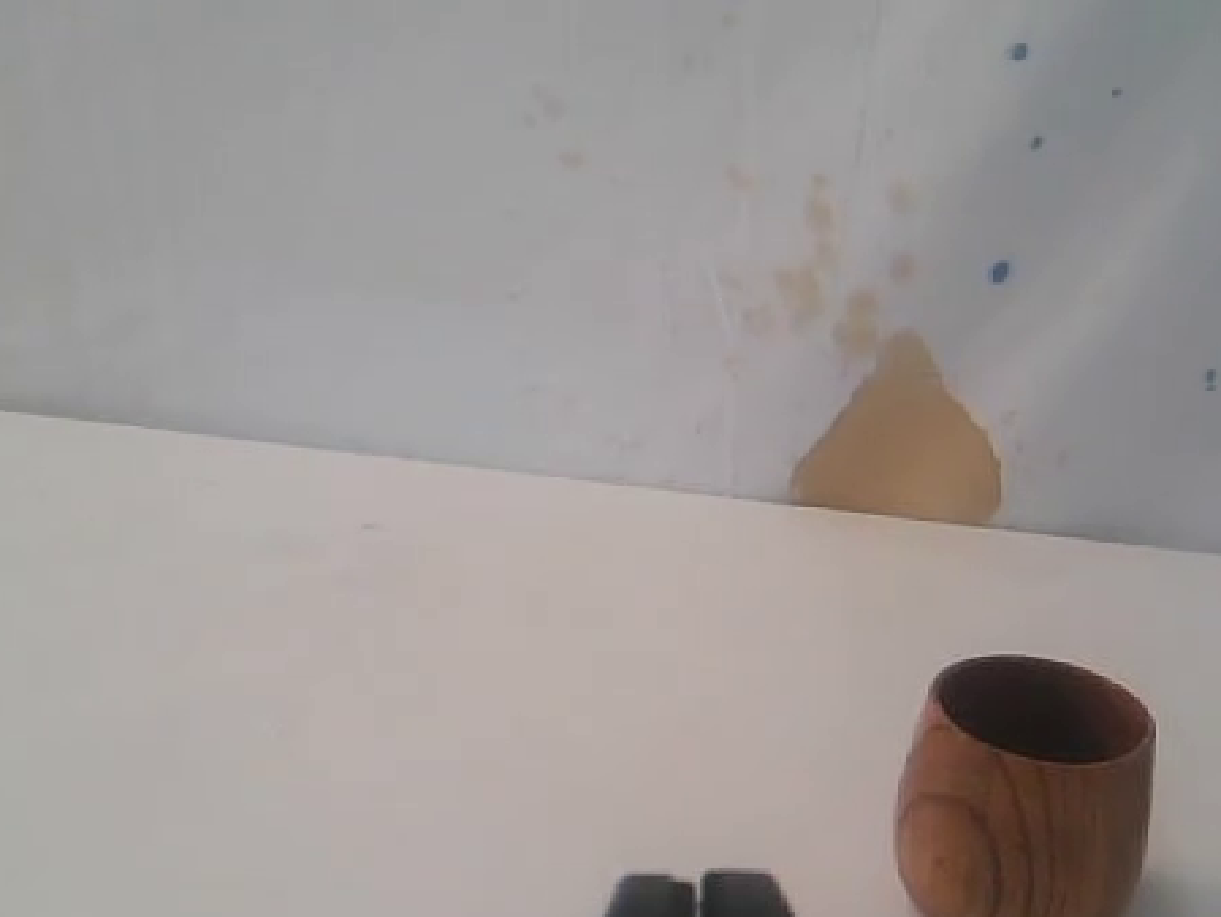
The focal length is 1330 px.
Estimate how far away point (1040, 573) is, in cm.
69.9
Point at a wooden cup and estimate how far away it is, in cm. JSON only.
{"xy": [1078, 733], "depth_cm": 42.4}
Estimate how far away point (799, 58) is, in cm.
67.7
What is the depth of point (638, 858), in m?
0.450
